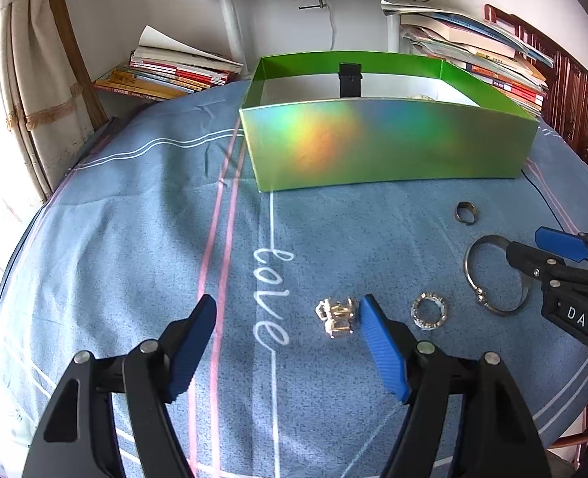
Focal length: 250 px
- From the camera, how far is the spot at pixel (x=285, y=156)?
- From the lens, the spot at pixel (x=285, y=156) is about 170 millimetres away.
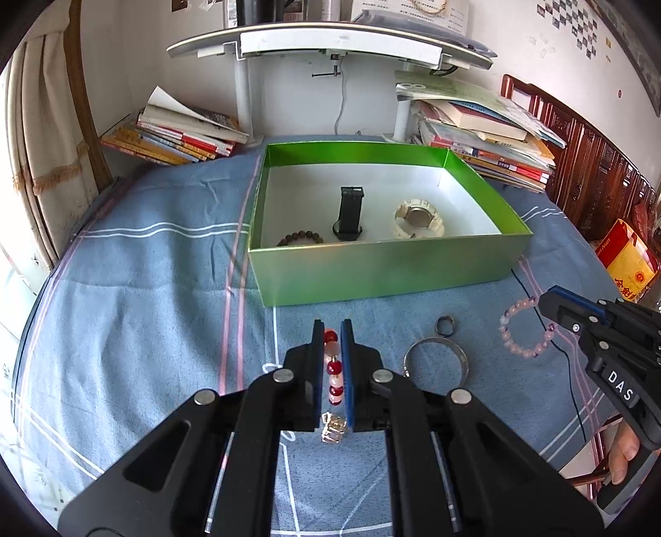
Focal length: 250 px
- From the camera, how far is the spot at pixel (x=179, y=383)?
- From the lens, the spot at pixel (x=179, y=383) is about 169 millimetres away.
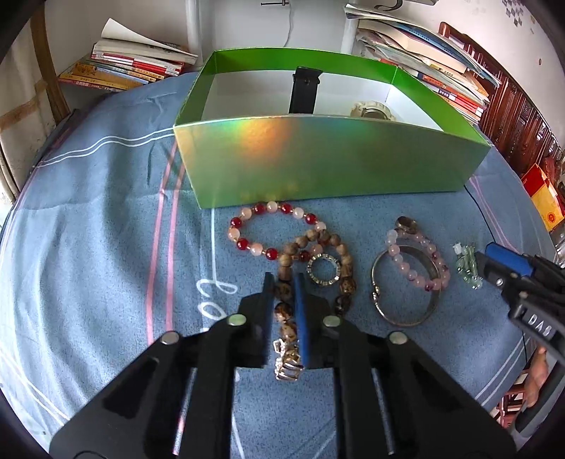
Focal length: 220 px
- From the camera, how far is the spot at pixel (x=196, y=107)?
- From the lens, the spot at pixel (x=196, y=107) is about 139 millimetres away.
